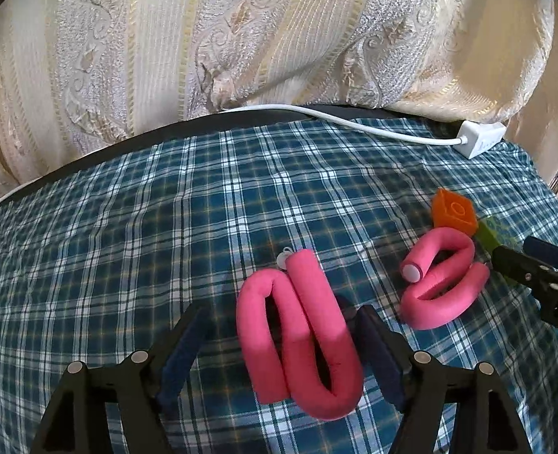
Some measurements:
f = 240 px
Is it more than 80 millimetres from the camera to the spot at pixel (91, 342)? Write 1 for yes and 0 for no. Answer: 1
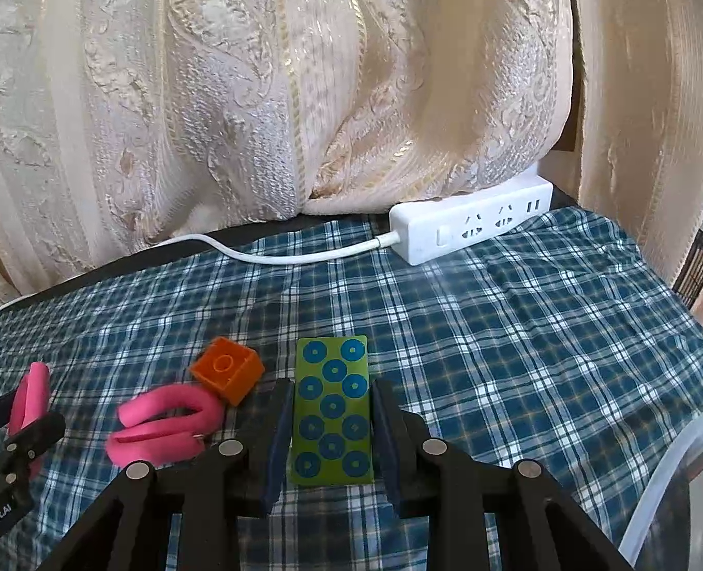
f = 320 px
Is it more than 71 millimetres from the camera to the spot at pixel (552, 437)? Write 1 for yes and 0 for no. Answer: 1
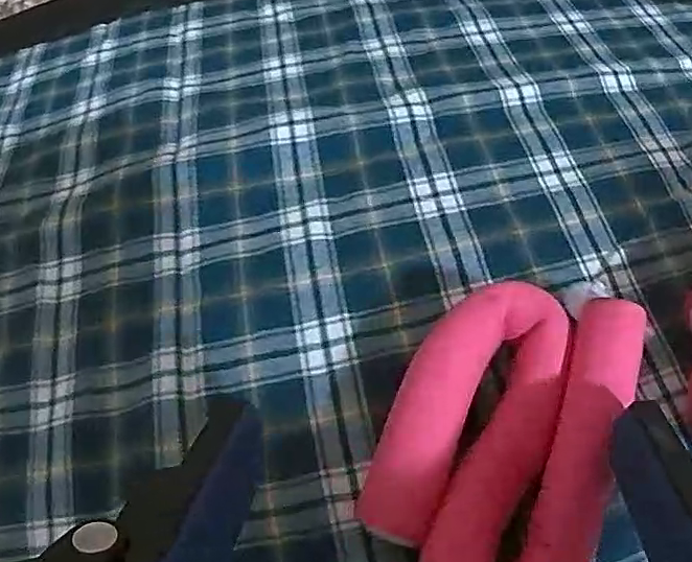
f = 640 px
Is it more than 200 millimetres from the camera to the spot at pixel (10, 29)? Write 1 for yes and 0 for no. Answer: 1
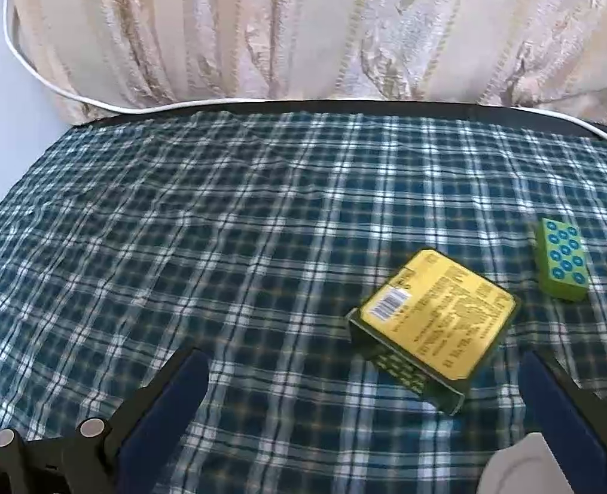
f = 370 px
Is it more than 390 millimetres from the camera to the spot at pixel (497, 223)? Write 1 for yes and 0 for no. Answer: 0
